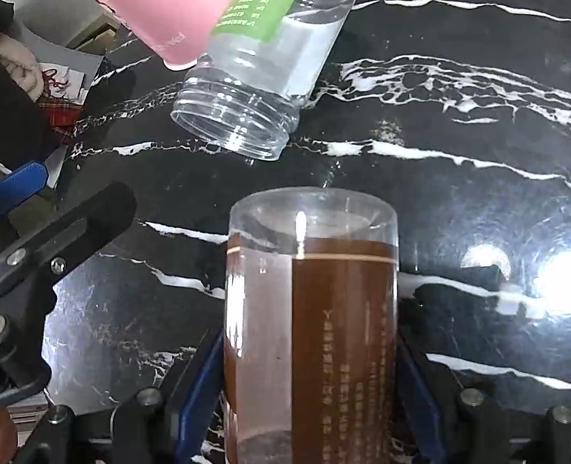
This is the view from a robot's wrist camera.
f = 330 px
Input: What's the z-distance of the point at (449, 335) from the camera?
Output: 11.7 cm
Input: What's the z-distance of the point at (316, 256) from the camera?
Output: 8.7 cm
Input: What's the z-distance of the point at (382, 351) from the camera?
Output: 8.8 cm
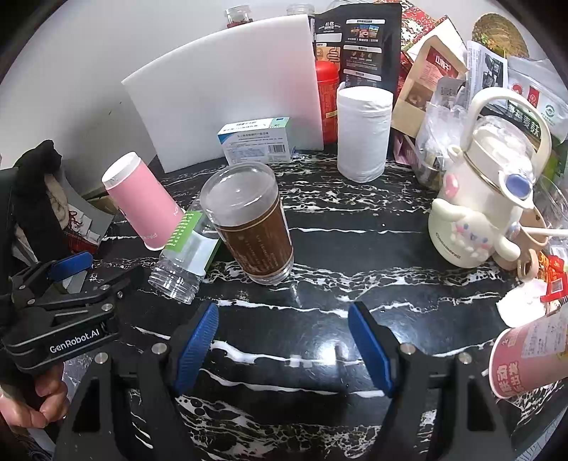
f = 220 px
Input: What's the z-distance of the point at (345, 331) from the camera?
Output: 19.6 cm
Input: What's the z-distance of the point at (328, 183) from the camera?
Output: 31.6 cm
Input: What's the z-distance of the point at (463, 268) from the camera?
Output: 20.0 cm
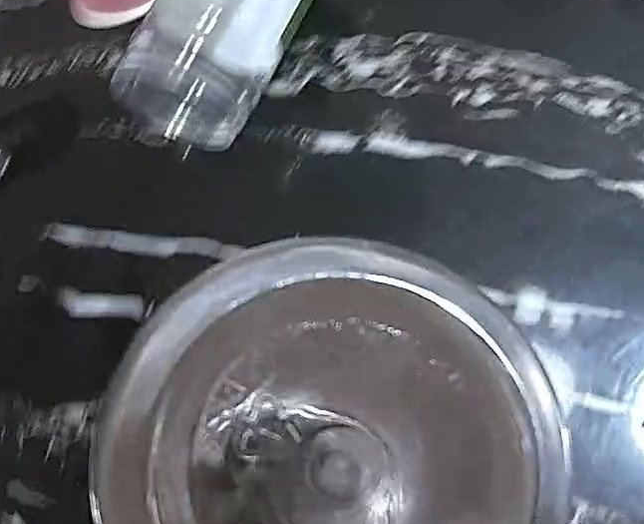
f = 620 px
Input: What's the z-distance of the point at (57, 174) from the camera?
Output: 28.2 cm
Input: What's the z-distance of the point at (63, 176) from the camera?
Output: 28.1 cm
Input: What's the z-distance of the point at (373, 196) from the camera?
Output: 23.6 cm
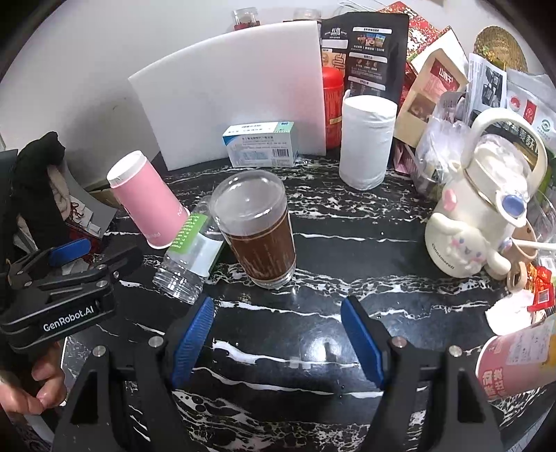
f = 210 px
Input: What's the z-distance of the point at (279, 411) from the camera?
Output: 16.0 cm
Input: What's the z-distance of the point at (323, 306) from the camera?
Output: 21.9 cm
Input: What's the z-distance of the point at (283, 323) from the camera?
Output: 21.5 cm
